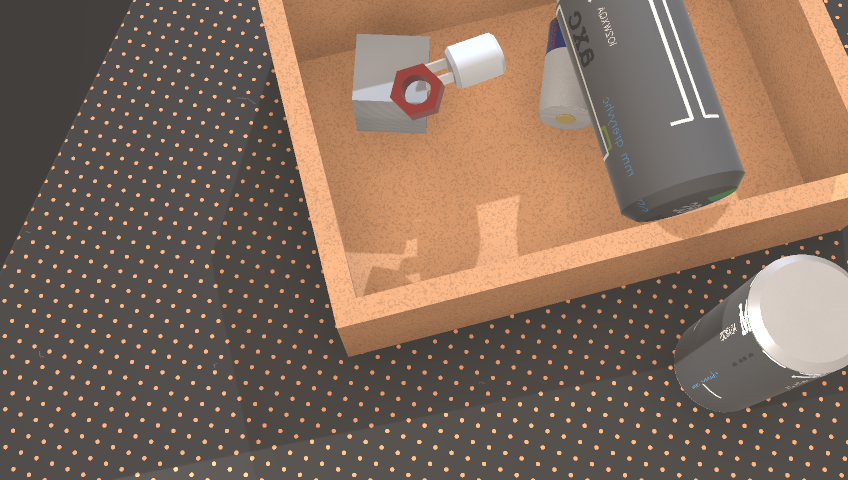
The straight-line distance between the can at (767, 335) and the block at (381, 78) is 25.5 centimeters.
Of the block at (381, 78) and the can at (767, 335), the lower depth value goes to the can.
Point (404, 318) sits 47.9 centimeters from the camera.
From the viewpoint of this photo, point (798, 75) is 53.7 centimeters away.
